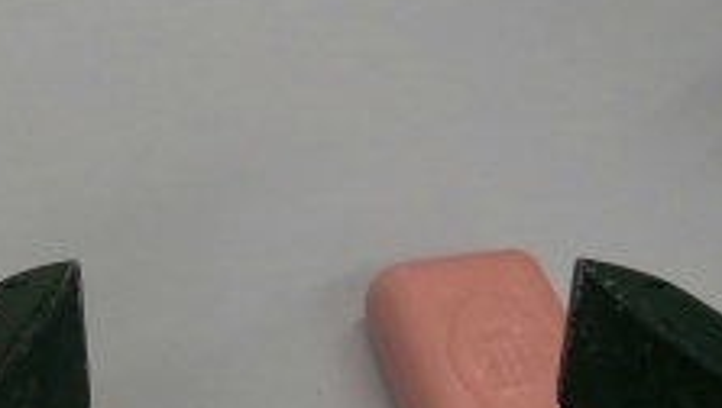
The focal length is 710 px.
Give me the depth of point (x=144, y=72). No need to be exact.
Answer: Roughly 284 millimetres.
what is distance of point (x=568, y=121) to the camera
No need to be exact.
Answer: Roughly 310 millimetres.
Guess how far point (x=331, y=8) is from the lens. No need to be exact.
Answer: Roughly 335 millimetres.
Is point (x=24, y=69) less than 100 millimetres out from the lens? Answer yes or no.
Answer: No.
